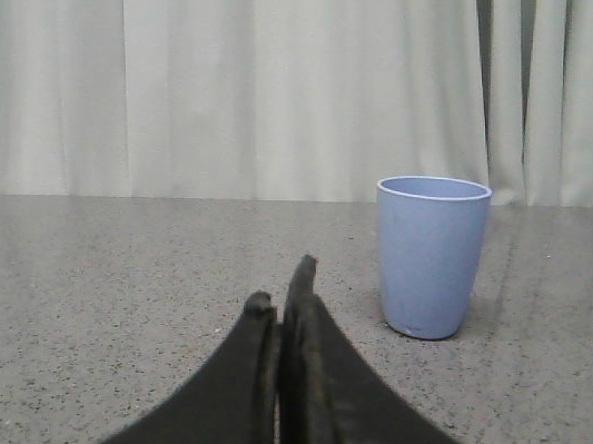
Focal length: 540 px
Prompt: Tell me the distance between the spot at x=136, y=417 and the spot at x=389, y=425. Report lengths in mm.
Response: It comes to 259 millimetres.

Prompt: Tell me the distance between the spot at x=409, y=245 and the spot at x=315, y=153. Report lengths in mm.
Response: It comes to 436 millimetres.

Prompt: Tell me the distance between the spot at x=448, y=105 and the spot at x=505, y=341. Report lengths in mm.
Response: It comes to 454 millimetres.

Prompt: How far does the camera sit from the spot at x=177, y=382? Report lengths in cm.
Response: 33 centimetres or so.

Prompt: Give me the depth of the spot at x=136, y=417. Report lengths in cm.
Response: Close to 29 centimetres.

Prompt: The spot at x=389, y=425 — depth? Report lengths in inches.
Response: 3 inches or so.

